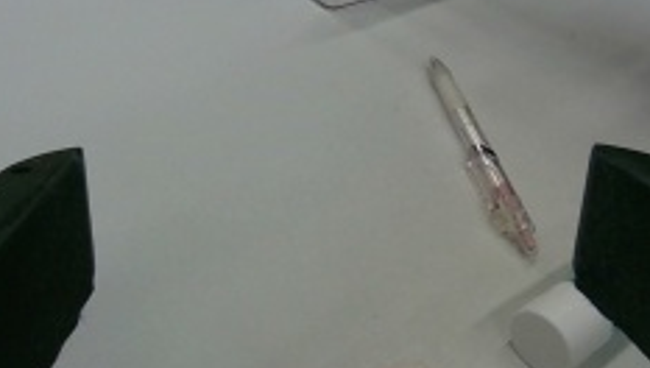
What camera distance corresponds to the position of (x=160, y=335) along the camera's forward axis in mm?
212

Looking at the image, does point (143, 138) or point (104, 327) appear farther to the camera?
point (143, 138)

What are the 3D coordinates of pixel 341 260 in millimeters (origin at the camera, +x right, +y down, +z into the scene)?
(6, 31, 253)

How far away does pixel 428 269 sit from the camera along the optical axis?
25.8 centimetres

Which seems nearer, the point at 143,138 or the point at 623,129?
the point at 143,138

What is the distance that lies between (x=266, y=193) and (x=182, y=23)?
14.8 centimetres

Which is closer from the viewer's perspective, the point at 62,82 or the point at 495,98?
the point at 62,82

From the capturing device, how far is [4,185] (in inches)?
2.91

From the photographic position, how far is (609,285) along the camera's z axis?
94 millimetres

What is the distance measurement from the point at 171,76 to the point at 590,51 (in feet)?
0.95

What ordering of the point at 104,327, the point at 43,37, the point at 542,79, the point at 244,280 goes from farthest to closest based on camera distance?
the point at 542,79 > the point at 43,37 > the point at 244,280 > the point at 104,327

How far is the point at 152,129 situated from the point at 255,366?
13.0 centimetres

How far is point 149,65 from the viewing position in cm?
32.2

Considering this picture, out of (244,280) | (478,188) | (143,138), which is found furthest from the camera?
(478,188)

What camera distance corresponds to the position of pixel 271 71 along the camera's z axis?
33.9cm

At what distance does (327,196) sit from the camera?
0.909 feet

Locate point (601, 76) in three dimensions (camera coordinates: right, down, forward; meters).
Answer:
(0.181, -0.071, 0.404)

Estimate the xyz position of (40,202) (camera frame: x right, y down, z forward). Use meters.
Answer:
(-0.034, 0.002, 0.070)

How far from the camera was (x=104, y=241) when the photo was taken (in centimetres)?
23.6

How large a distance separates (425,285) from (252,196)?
0.270 feet

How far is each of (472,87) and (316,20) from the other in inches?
4.28

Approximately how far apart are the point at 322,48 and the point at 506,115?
11.5 cm

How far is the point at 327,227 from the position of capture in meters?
0.26
